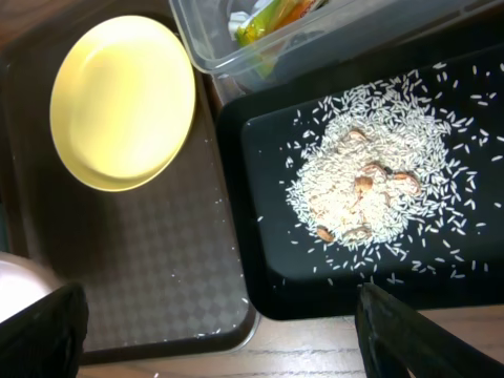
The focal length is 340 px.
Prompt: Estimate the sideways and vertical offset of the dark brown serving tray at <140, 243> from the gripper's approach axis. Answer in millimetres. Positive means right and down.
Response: [-84, 135]

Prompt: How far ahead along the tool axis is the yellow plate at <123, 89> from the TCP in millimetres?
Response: 313

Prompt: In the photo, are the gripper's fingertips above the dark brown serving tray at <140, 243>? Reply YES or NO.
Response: NO

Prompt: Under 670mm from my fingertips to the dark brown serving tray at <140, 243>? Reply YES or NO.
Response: YES

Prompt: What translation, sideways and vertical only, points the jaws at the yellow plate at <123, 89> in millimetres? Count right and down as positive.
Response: [-106, -14]

